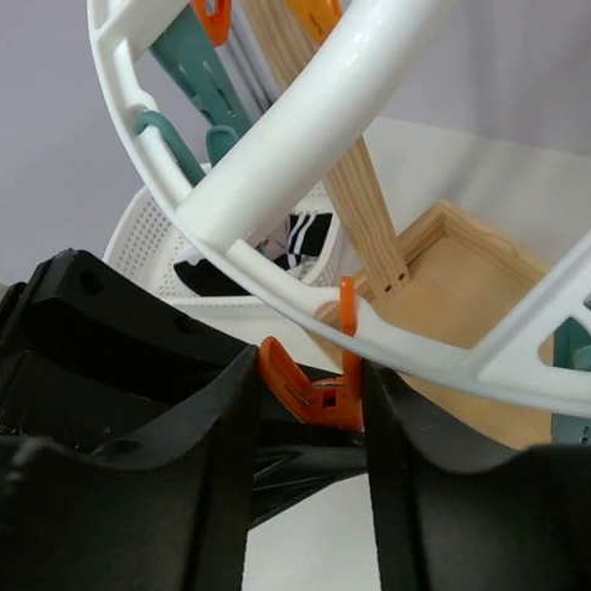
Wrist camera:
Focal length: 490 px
For a 0.7cm opening, is the teal clip seen at (183, 50) narrow enough? Yes or no?
Answer:
no
Using depth, how far is the teal clip seen at (183, 50) from the orange clip seen at (330, 402)? No need to be exact.
Answer:
14cm
How much distance separates the camera from the orange clip seen at (330, 402)? No need to be exact.
Answer:
16cm
Checking: how far is the teal clip seen at (183, 50) from my camera right now? No need to be exact.
Answer:
18cm
